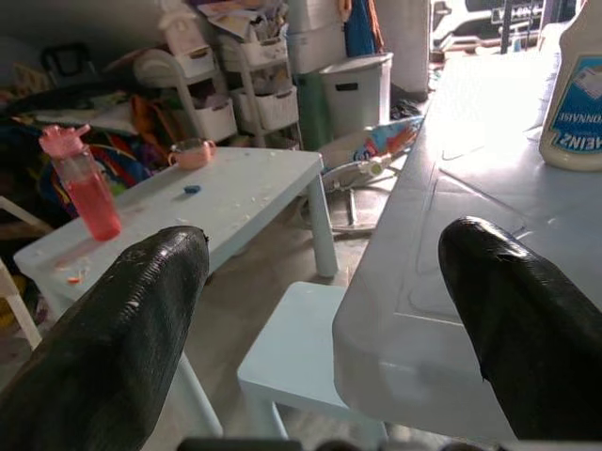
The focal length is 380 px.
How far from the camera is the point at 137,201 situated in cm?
107.9

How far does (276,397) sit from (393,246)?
1.844ft

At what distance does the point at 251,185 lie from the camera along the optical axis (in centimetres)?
104.6

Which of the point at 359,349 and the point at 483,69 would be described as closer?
the point at 359,349

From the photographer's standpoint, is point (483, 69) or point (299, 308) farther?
point (299, 308)

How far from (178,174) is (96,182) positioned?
35.0cm

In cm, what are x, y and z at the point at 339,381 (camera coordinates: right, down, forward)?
(1.8, 8.0, 19.4)

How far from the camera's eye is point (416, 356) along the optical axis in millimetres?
171

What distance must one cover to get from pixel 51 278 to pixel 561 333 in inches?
37.60

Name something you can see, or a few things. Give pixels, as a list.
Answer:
- small stool (301, 352)

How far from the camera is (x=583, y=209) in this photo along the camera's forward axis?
0.252 m

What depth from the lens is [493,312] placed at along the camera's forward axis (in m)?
0.076

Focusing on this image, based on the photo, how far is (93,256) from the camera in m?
0.856

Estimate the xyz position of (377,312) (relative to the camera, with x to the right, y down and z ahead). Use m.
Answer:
(0.038, 0.045, 0.197)

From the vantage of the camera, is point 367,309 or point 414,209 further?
point 414,209

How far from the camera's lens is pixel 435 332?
0.181 m

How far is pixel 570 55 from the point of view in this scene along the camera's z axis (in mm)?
265

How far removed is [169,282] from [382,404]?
13.6cm
